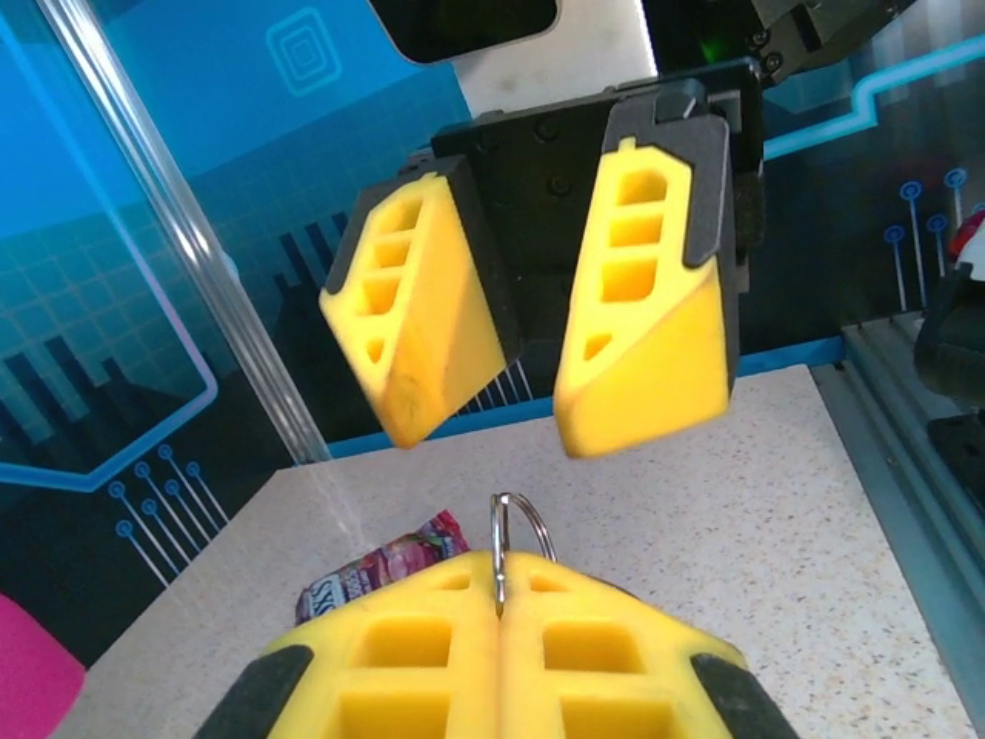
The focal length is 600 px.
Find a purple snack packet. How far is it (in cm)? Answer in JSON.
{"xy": [436, 542], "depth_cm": 51.3}
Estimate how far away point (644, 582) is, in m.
0.424
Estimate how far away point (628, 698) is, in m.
0.059
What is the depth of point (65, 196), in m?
0.666
